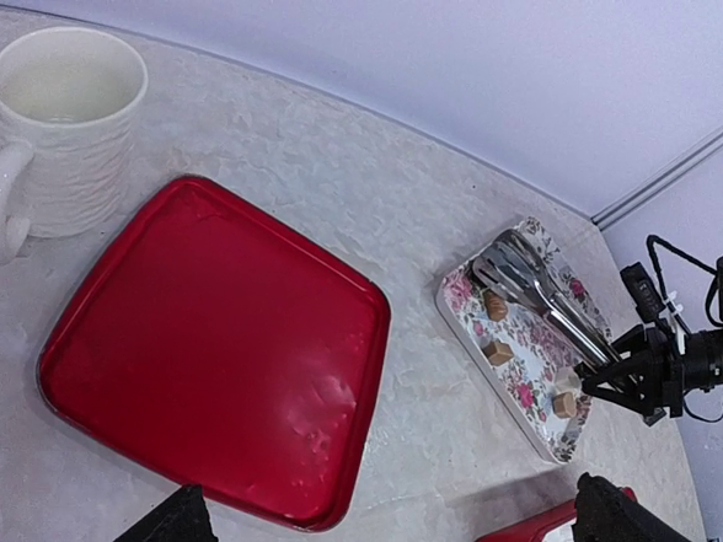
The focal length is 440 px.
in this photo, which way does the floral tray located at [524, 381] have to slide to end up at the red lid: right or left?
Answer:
left
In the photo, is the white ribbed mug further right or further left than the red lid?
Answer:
left
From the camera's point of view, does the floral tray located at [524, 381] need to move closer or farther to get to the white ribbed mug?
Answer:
closer
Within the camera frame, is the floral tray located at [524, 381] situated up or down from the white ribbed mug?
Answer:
down
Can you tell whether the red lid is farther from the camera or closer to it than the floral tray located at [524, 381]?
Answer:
closer
